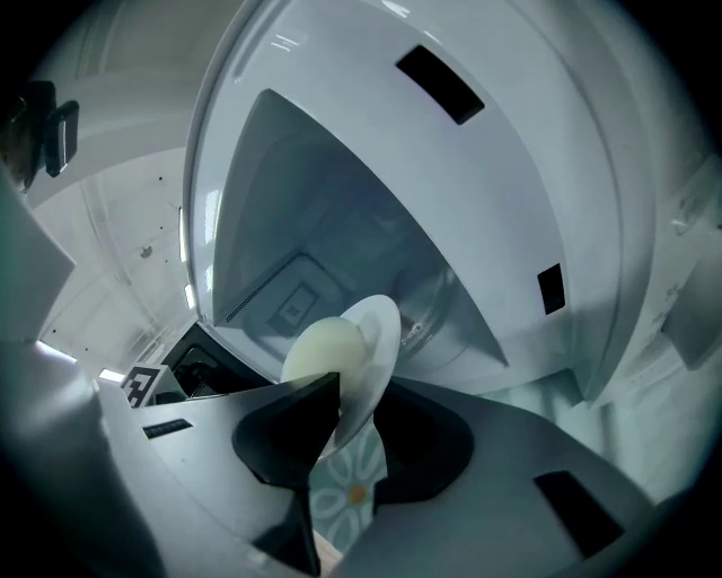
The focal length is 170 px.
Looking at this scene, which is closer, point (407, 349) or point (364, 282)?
point (407, 349)

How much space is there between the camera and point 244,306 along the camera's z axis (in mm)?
246

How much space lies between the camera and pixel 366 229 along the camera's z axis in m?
0.327

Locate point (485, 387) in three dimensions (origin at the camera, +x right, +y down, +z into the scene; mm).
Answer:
(91, 70, 96)

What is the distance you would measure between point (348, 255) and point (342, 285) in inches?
3.13

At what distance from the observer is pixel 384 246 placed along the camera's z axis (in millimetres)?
338

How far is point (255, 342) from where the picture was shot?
0.240 metres

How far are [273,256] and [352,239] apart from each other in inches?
6.31

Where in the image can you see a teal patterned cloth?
(346, 484)

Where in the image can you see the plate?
(377, 334)

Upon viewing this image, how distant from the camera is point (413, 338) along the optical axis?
0.151m

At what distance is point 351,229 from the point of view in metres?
0.335

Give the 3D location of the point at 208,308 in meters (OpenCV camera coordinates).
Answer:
(-0.199, 0.025, 0.183)

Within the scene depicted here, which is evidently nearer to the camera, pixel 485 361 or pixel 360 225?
pixel 485 361

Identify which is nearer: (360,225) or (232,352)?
(232,352)

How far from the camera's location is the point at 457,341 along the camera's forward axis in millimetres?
114

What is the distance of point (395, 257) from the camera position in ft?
1.121

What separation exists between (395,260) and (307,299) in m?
0.208

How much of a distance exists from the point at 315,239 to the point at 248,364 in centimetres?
27.7
